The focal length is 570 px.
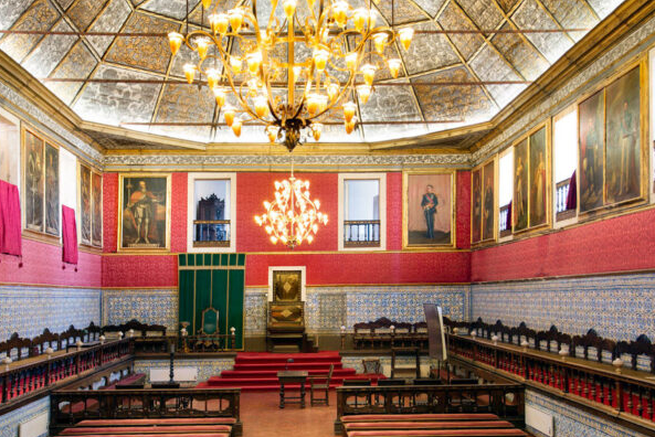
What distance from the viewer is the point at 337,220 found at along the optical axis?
788 inches

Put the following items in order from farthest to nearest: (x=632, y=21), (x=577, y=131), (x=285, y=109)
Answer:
(x=577, y=131)
(x=632, y=21)
(x=285, y=109)

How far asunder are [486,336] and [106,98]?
13.2 meters

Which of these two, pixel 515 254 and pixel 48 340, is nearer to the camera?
pixel 48 340

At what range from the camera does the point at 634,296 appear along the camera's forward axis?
1040cm

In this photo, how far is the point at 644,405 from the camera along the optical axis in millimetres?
8106

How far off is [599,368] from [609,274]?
241 centimetres

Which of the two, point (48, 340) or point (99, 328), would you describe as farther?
point (99, 328)

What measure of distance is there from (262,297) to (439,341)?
836cm

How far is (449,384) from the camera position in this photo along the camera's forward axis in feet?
34.3

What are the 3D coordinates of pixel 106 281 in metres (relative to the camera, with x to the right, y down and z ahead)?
(-7.57, 2.18, 18.85)

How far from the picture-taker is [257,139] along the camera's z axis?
783 inches

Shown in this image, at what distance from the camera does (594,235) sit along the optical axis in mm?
11960

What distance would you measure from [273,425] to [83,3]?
998 centimetres

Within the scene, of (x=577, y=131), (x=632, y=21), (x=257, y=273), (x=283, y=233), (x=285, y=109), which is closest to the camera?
(x=285, y=109)

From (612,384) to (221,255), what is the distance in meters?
13.1

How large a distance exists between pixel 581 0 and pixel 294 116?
22.0 ft

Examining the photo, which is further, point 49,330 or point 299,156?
point 299,156

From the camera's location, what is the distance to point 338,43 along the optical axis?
8.27 m

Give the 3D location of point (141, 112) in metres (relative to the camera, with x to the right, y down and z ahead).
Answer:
(-5.79, -3.27, 17.67)

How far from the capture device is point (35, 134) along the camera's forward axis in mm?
13852

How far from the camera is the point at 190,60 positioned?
54.8 feet

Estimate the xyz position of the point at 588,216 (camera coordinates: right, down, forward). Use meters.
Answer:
(5.31, 0.01, 12.22)
